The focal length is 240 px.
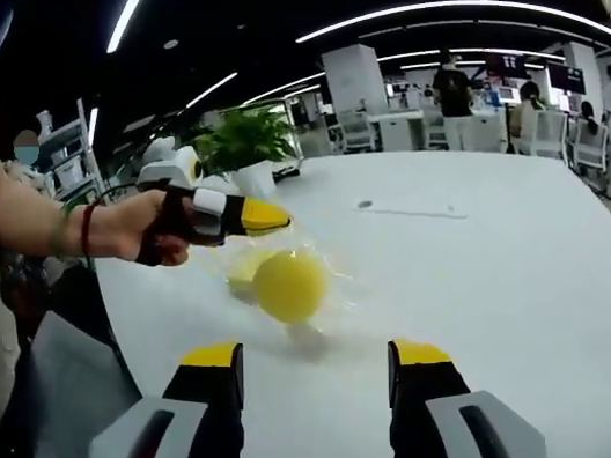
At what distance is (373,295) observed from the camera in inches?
12.65

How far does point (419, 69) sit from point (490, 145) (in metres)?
3.924

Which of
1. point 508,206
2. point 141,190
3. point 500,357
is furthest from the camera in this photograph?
point 508,206

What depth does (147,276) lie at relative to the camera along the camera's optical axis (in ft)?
1.865

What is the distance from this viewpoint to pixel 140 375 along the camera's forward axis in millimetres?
266

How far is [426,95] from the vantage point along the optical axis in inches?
178.29

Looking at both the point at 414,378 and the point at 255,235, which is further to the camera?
the point at 255,235

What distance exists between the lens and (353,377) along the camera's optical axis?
0.219 metres

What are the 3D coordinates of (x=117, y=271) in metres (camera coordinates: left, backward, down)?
(0.680, -0.679, 0.143)

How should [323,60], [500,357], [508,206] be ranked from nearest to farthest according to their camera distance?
1. [500,357]
2. [508,206]
3. [323,60]

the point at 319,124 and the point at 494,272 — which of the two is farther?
the point at 319,124

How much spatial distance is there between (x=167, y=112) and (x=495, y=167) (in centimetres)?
675.4

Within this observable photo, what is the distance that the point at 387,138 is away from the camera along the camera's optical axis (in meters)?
2.960

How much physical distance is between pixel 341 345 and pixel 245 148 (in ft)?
2.285

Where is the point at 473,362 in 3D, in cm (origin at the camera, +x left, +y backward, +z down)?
(-17.4, -18.1, 13.8)

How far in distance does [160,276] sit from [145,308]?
0.127m

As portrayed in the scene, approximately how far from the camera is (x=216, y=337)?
1.058 ft

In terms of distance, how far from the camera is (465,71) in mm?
3908

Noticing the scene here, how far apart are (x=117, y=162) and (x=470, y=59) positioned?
8.948m

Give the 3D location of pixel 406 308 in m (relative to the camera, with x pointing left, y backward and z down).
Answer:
(-0.130, -0.283, 0.101)

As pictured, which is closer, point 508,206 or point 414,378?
point 414,378

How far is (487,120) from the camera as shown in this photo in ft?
6.823

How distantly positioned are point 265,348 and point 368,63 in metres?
6.023
